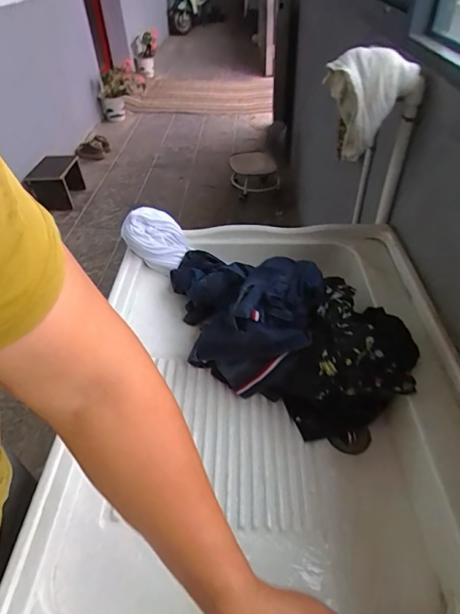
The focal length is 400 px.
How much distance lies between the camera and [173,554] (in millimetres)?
307

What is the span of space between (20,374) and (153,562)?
329mm

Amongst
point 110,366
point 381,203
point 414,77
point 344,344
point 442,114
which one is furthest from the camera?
point 381,203

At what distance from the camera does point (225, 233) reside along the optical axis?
872 mm

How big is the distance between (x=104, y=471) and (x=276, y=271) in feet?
1.357

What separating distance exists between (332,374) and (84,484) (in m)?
0.356

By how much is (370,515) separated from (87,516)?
351 mm

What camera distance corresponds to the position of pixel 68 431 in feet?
0.987

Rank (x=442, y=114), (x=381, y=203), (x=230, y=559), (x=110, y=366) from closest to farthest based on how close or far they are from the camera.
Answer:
1. (x=110, y=366)
2. (x=230, y=559)
3. (x=442, y=114)
4. (x=381, y=203)

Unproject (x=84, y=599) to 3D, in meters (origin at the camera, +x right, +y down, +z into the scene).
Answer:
(-0.154, 0.309, 0.425)

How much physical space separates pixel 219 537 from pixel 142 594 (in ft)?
0.693

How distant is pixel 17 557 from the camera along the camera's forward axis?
1.380ft

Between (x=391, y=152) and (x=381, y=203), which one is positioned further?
(x=381, y=203)

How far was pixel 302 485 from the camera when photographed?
0.552 meters

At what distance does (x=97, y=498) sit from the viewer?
0.491m

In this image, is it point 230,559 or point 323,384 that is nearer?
point 230,559

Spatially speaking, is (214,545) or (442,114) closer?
(214,545)

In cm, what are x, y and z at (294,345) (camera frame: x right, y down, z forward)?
(9.3, 5.6, 58.4)

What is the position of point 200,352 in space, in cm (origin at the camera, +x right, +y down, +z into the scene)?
(-4.5, 6.9, 61.1)

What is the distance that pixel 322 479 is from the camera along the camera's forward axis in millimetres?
558

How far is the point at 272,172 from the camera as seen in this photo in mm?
2454

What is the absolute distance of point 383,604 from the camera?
457mm

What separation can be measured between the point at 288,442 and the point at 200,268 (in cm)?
35.0
